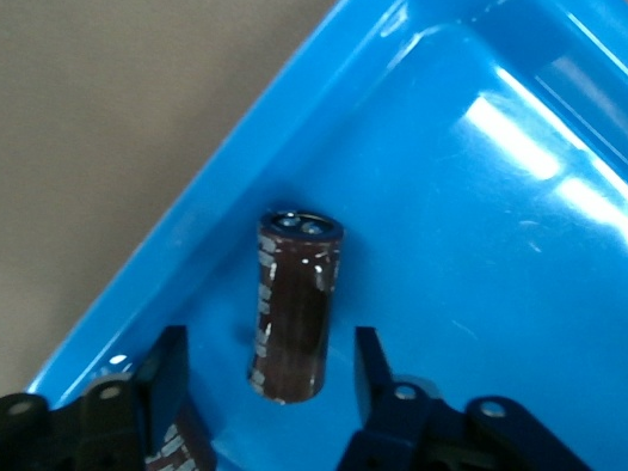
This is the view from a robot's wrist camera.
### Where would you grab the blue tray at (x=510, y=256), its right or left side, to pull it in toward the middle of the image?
left

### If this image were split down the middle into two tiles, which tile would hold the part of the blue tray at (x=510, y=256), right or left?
right

